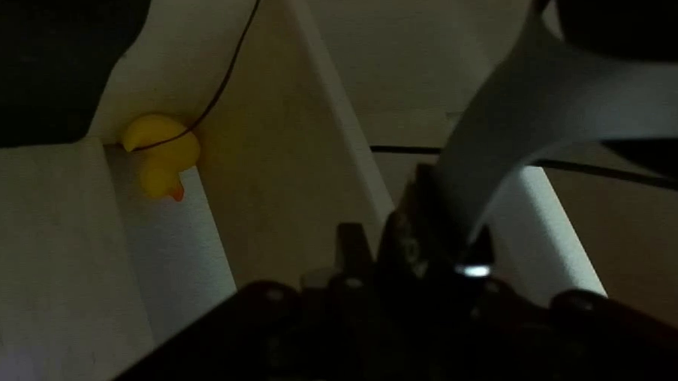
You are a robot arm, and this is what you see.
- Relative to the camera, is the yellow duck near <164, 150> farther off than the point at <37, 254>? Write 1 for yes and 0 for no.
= 1
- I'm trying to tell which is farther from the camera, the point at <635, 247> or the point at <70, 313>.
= point at <635, 247>
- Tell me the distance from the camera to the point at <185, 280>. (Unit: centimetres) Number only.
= 51
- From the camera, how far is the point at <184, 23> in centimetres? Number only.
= 40
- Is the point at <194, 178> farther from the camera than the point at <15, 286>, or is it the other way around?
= point at <194, 178>
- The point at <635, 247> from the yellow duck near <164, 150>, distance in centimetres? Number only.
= 66
